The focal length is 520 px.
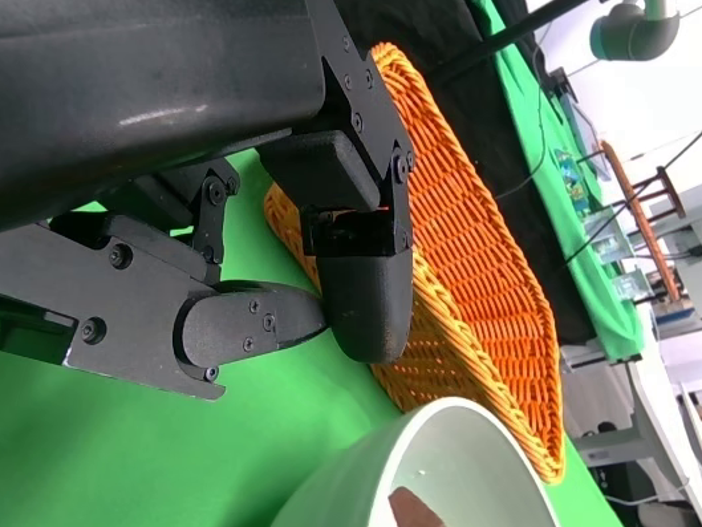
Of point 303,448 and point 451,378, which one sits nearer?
point 303,448

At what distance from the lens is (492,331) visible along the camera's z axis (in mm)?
478

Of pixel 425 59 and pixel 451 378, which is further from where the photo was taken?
pixel 425 59

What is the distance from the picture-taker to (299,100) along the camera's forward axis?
0.085m

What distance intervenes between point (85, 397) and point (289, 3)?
0.583 feet

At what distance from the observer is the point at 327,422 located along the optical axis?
0.311 m

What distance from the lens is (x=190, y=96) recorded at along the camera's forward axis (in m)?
0.067

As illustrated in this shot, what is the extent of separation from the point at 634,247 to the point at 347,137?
3.602 ft

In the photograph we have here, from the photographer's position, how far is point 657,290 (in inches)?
41.08

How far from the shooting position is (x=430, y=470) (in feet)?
1.007

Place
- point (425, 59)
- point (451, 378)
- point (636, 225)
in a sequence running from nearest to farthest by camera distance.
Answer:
1. point (451, 378)
2. point (425, 59)
3. point (636, 225)

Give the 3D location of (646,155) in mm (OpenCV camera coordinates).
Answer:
(1080, -393, 1908)

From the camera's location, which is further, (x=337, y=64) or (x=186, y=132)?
(x=337, y=64)

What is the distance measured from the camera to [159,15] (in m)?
0.063

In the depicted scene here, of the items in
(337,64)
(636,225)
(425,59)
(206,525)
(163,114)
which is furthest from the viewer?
(636,225)

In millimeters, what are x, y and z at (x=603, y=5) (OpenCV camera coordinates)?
(786, -803, 1618)

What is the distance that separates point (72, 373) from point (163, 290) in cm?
13.2

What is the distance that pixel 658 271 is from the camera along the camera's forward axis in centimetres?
103.6

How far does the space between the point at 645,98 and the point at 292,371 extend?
6.379ft

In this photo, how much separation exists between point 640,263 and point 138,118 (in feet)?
3.749

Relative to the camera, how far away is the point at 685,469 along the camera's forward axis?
1225 millimetres

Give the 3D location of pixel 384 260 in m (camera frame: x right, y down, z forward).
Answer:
(0.008, -0.001, 0.131)

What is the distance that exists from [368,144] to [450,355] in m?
0.221
